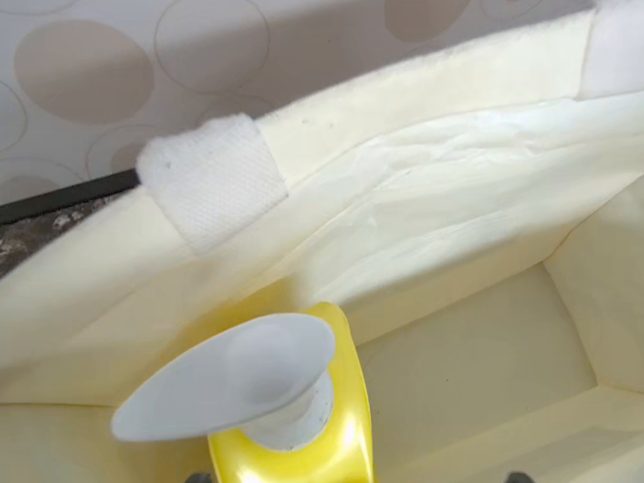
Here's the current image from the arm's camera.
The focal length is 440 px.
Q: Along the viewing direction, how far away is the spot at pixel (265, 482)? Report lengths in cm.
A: 16.4 cm
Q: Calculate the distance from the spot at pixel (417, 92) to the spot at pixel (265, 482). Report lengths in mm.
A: 143 mm
